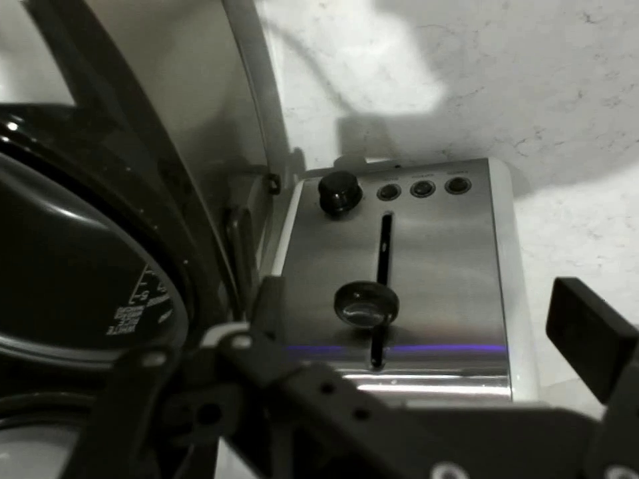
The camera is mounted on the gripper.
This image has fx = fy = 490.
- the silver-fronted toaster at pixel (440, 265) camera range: 27.7 centimeters.
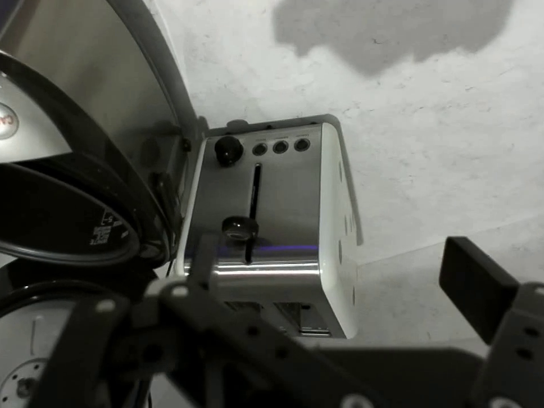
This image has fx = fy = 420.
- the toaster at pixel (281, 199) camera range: 39.4 centimeters.
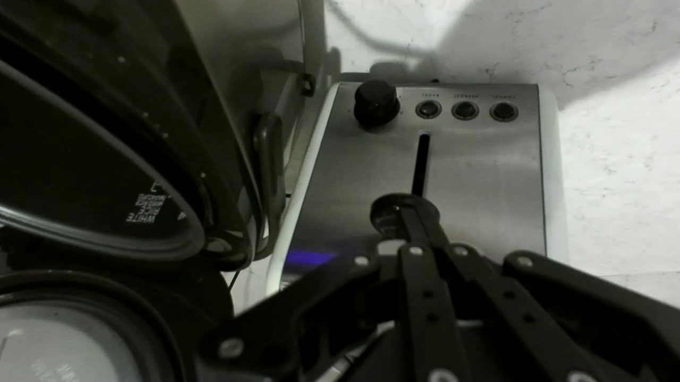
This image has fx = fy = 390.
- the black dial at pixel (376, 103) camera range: 24.3 centimeters.
